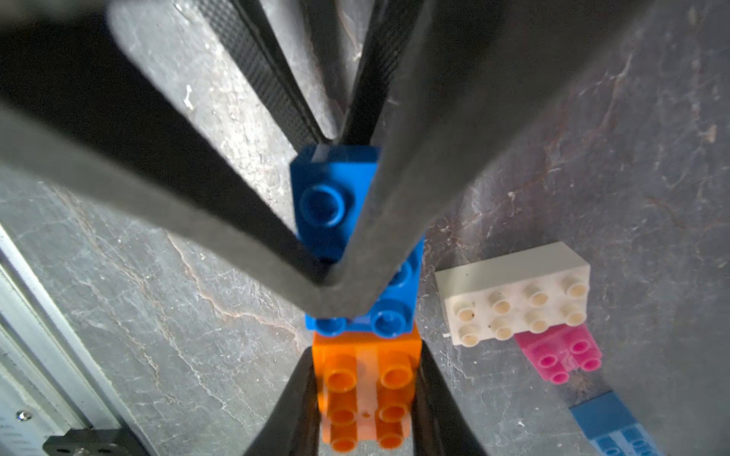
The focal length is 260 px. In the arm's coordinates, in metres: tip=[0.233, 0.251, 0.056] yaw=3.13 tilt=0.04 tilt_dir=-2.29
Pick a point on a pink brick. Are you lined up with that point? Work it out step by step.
Pink brick: pixel (559, 350)
Spot straight below the gripper: (358, 279)
Gap right in the image ~ 0.103 m
Gap up in the image ~ -0.027 m
Image right, in the arm's axes = (cos(yaw), sin(yaw)) = (cos(3.13), sin(3.13)) = (-1.000, 0.012)
Image up, in the arm's axes = (-sin(yaw), cos(yaw)) = (-0.012, -1.000)
Move = gap right * image right + gap up * image up = 0.103 * (-1.000, 0.012) + (-0.027) * (-0.012, -1.000) = (-0.103, 0.028) m
Target = tip + move = (0.233, 0.251) + (-0.103, 0.028) = (0.130, 0.279) m
Length of the move = sqrt((-0.103)**2 + 0.028**2) = 0.107 m
Lined up (within 0.02 m)? 0.107 >= 0.02, so no
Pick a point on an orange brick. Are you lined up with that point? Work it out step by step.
Orange brick: pixel (366, 366)
Spot straight below the gripper: (358, 279)
Gap right in the image ~ 0.002 m
Gap up in the image ~ 0.011 m (measured in the arm's xy plane; from this camera angle, the point appears below the landing spot)
Image right, in the arm's axes = (cos(yaw), sin(yaw)) = (cos(3.13), sin(3.13)) = (-1.000, 0.012)
Image up, in the arm's axes = (-sin(yaw), cos(yaw)) = (-0.012, -1.000)
Move = gap right * image right + gap up * image up = 0.002 * (-1.000, 0.012) + 0.011 * (-0.012, -1.000) = (-0.002, -0.011) m
Target = tip + move = (0.233, 0.251) + (-0.002, -0.011) = (0.231, 0.240) m
Length of the move = sqrt((-0.002)**2 + (-0.011)**2) = 0.011 m
Lined up (within 0.02 m)? 0.011 < 0.02, so yes
